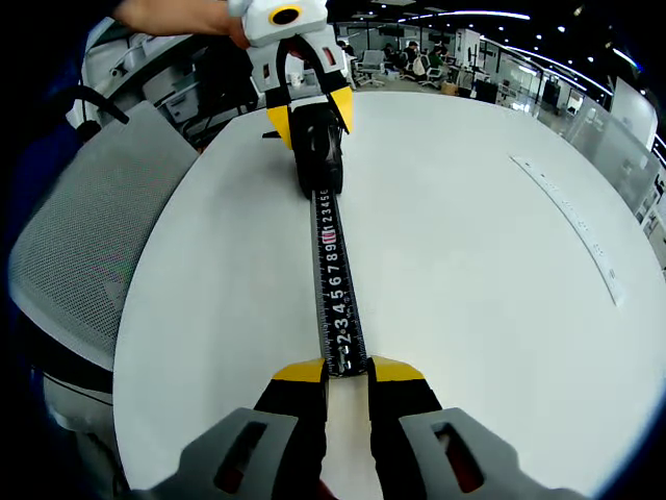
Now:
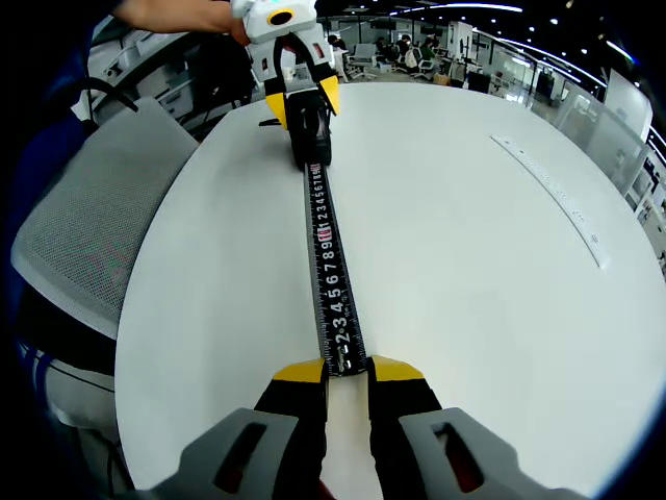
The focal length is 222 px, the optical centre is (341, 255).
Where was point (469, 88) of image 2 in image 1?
[477, 97]
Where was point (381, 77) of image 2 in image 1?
[389, 85]
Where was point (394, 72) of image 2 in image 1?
[402, 79]
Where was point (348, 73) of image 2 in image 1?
[356, 80]
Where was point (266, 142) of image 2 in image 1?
[271, 156]
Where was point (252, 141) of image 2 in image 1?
[256, 153]
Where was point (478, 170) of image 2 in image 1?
[498, 195]
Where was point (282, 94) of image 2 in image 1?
[286, 107]
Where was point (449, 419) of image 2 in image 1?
on the gripper
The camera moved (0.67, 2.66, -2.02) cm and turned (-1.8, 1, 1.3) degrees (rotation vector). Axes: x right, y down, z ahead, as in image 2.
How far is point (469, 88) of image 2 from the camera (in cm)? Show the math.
Match in image 1: (477, 97)
Lens distortion: too large to triangulate
Estimated depth ≈ 313.8 cm
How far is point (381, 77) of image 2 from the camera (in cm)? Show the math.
Match in image 1: (389, 85)
Lens distortion: too large to triangulate
Estimated depth ≈ 359.0 cm
